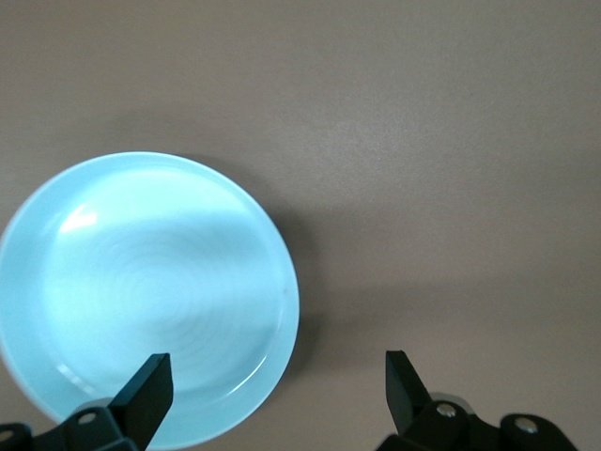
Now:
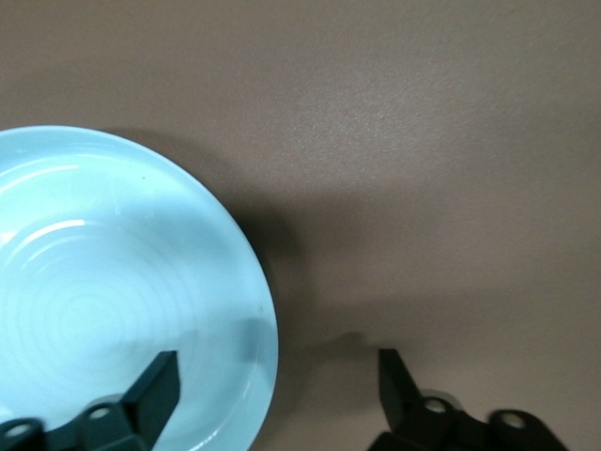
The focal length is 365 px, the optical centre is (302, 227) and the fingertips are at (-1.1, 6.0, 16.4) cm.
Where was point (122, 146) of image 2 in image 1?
[193, 167]
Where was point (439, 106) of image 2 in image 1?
[420, 154]
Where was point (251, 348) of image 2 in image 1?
[275, 321]
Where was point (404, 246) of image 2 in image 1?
[390, 251]
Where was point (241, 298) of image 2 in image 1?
[271, 283]
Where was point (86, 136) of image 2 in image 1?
[169, 159]
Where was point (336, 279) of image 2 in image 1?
[341, 272]
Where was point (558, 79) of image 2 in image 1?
[500, 141]
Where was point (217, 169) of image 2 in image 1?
[260, 188]
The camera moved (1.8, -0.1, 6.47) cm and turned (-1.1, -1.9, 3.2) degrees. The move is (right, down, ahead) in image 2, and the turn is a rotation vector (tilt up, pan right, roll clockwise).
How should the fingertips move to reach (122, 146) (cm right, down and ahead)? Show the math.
In image 1: (193, 167)
Lens distortion: small
With the camera's turn undone = (193, 167) rotated by (1.1, 1.9, -3.2) degrees = (202, 166)
Shift in x = 202 - 122 = 80 px
Pixels from centre = 202 - 302 = -100 px
Depth = (focal length × move right - pixels from centre × move ahead) / shift = (365 × 1.8 - (-100) × 6.47) / 80 = (657 - (-647)) / 80 = 1304 / 80 = 16.3 cm
Right of the camera = (x - centre x) × depth / focal length = (122 - 302) × 16.3 / 365 = -8.0 cm
Down from the camera = (y - centre y) × depth / focal length = (146 - 227) × 16.3 / 365 = -3.6 cm
From the fingertips = (right, down, depth) - fingertips = (-8.0, -3.6, 16.3) - (-1.1, 6.0, 16.4) = (-6.9, -9.6, -0.1) cm
If I closed now, would that point be between the fingertips? no
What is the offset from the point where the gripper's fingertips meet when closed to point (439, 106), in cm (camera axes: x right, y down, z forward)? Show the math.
In image 1: (420, 154)
Lens distortion: small
With the camera's turn undone = (420, 154) rotated by (1.1, 1.9, -3.2) degrees = (430, 139)
Shift in y = 139 - 106 = 33 px
Pixels from centre = 139 - 227 = -88 px
Depth = (focal length × move down - pixels from centre × move ahead) / shift = (365 × (-0.1) - (-88) × 6.47) / 33 = (-36.5 - (-569.36)) / 33 = 532.86 / 33 = 16.1 cm
Right of the camera = (x - centre x) × depth / focal length = (439 - 302) × 16.1 / 365 = 6.0 cm
Down from the camera = (y - centre y) × depth / focal length = (106 - 227) × 16.1 / 365 = -5.3 cm
From the fingertips = (right, down, depth) - fingertips = (6.0, -5.3, 16.1) - (-1.1, 6.0, 16.4) = (7.1, -11.3, -0.3) cm
If I closed now, would that point be between the fingertips? no
